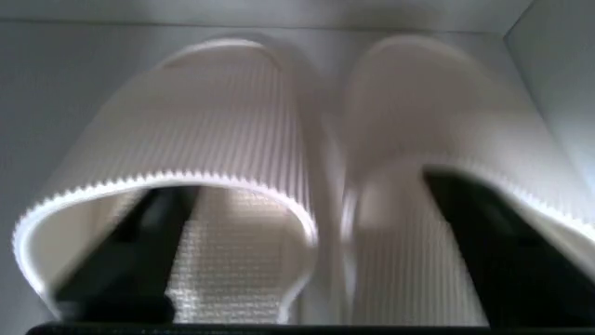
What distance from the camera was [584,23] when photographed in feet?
0.459

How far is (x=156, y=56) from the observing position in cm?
17.3

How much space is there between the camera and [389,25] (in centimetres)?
18.5

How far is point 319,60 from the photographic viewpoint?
175 mm

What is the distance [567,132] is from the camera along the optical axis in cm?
14.5

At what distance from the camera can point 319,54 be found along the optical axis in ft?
0.580

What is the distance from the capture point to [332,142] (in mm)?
156

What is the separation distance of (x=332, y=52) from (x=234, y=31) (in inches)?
2.40

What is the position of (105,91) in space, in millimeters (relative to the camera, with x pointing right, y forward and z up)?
(-102, 162, 40)

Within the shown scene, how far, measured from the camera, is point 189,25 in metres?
0.180

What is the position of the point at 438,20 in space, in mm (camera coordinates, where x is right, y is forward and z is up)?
(87, 182, 89)

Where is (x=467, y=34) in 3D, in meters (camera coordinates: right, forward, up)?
(0.110, 0.190, 0.084)

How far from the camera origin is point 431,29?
0.188 metres
